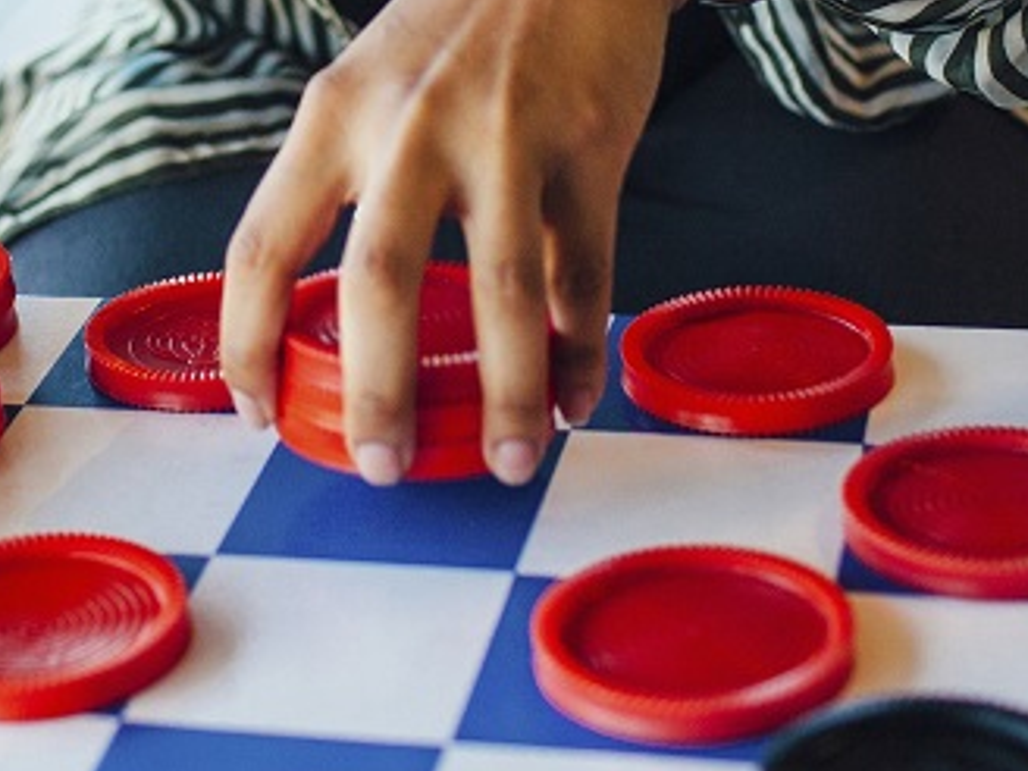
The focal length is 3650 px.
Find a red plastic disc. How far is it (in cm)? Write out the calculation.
Location: (691, 644)
Edge pixels: (534, 650), (854, 637)
Size in the image = sqrt((854 - 534)**2 + (650 - 637)**2) = 320 px
Actual size ~ 7.6 cm
Distance = focal length * actual size / size in the image = 3650 * 7.6 / 320 = 86.7 cm
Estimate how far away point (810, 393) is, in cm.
96.7
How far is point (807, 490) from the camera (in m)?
0.942
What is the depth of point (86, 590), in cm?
91.7
